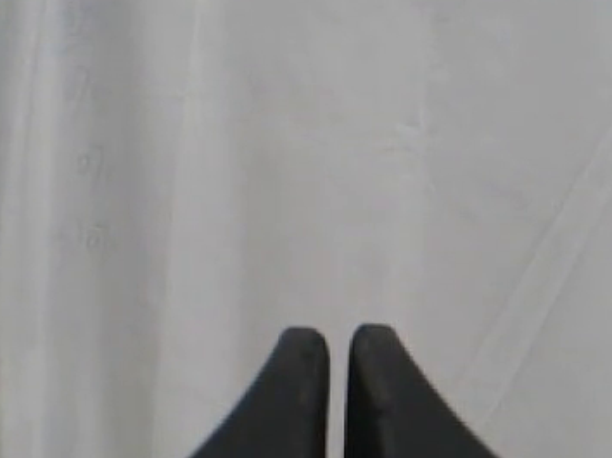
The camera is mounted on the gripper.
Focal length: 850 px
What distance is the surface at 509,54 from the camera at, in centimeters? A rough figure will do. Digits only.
67
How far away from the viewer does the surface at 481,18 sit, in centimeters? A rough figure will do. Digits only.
68
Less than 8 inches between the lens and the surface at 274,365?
yes
